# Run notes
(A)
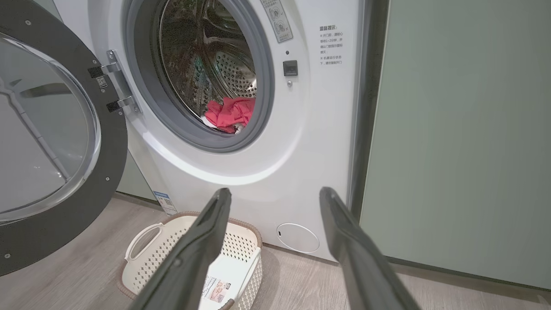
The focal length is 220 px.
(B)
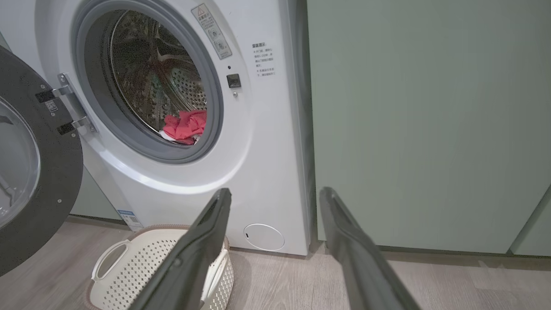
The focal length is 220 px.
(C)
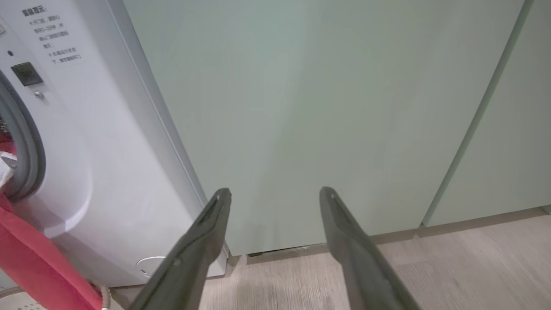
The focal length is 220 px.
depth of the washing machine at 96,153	28.0 centimeters
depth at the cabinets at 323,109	29.6 centimeters
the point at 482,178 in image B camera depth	39.8 centimeters
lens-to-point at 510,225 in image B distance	43.2 centimeters
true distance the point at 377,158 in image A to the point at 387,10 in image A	21.5 centimeters
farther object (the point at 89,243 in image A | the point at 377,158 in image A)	the point at 89,243 in image A
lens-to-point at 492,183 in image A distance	33.9 centimeters
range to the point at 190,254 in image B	6.9 centimeters
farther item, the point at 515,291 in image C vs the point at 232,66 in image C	the point at 515,291 in image C
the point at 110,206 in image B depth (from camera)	73.4 centimeters
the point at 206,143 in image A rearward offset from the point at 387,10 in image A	25.5 centimeters
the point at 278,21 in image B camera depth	33.9 centimeters
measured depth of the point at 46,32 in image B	45.2 centimeters
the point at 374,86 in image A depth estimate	33.9 centimeters
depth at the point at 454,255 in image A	43.0 centimeters
